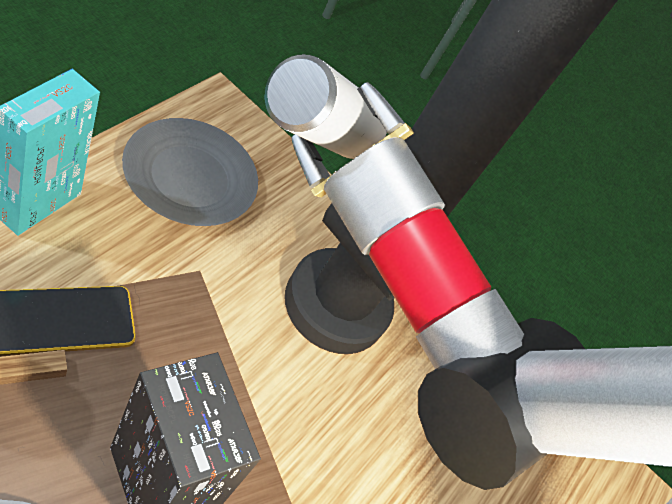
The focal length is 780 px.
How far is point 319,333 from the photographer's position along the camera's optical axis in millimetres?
873

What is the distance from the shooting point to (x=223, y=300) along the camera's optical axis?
34.86 inches

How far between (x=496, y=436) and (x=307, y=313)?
0.411 m

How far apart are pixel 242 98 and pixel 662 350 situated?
76.3cm

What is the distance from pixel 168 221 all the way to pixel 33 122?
233 mm

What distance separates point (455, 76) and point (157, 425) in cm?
36.1

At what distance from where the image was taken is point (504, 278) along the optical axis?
2.208 metres

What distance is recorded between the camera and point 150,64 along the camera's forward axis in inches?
85.10

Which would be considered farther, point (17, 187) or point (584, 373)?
point (17, 187)

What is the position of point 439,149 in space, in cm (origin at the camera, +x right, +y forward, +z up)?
(8.8, 66.1, 8.7)

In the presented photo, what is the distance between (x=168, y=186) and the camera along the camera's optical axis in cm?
94.0

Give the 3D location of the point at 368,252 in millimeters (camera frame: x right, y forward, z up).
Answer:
(24, 573, 0)

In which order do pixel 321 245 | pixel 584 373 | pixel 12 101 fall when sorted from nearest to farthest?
pixel 584 373 → pixel 12 101 → pixel 321 245

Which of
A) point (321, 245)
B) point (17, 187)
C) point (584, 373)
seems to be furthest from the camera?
point (321, 245)

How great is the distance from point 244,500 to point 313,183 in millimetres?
360

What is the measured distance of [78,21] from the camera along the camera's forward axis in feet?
7.058

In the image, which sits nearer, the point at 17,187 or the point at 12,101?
the point at 12,101

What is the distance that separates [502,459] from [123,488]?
398 millimetres

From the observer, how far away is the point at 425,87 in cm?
256.0

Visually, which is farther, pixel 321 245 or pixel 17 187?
pixel 321 245

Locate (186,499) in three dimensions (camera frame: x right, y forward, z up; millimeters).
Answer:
(-120, 625, -198)

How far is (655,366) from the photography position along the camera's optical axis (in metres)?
0.419

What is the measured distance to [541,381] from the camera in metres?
0.477
